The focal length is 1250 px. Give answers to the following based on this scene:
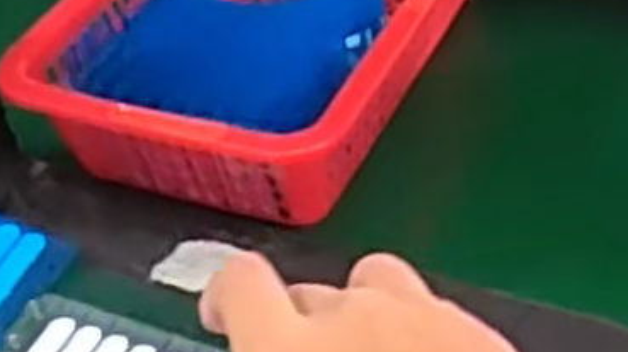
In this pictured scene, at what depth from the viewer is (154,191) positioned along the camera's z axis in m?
0.52

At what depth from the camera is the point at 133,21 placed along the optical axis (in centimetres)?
53.6

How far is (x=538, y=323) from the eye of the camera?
443 mm

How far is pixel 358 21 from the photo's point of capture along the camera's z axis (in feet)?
1.70

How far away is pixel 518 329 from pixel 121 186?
0.596ft

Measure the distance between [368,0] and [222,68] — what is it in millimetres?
70

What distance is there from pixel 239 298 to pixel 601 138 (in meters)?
0.25

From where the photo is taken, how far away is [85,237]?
0.51 meters

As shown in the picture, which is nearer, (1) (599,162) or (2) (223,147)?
(2) (223,147)

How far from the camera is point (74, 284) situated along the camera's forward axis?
19.00 inches

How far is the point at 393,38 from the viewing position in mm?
487

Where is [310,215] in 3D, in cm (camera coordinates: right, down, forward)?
(-0.1, 1.5, 49.7)

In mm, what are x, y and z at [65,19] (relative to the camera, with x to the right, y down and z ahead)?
(-106, -67, 531)

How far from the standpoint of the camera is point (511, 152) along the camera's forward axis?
1.897 feet

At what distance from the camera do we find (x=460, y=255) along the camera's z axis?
568mm

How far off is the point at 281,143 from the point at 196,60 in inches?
2.88

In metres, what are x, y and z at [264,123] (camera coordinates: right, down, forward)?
(-0.019, -0.020, 0.473)

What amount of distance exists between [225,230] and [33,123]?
0.10m

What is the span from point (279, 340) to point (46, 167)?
22.6cm
